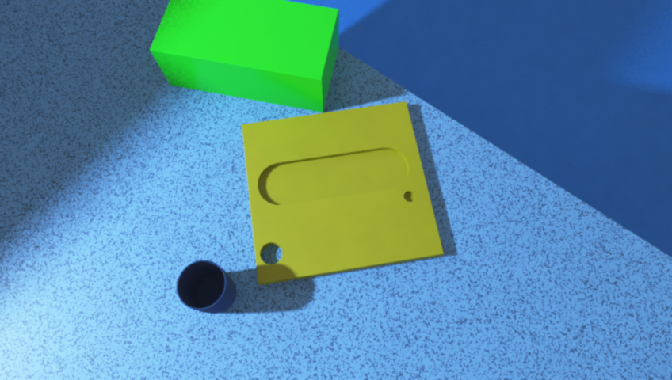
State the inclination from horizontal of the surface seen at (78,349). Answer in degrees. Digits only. 0
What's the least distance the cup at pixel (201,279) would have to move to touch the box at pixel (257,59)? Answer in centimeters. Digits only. 21
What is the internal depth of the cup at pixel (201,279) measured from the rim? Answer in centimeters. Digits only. 6
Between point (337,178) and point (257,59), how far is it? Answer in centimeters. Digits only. 16
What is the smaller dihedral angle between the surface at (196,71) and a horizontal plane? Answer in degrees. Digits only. 90
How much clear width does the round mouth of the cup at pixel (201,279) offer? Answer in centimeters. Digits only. 4
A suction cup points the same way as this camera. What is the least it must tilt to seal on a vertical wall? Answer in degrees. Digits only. 70
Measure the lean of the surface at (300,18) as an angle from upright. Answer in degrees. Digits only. 90
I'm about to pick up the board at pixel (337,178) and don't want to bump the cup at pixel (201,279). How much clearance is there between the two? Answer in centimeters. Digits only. 2
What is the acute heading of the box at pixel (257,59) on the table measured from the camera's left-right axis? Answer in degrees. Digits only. 11
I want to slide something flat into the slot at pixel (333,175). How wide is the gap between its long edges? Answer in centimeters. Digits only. 5
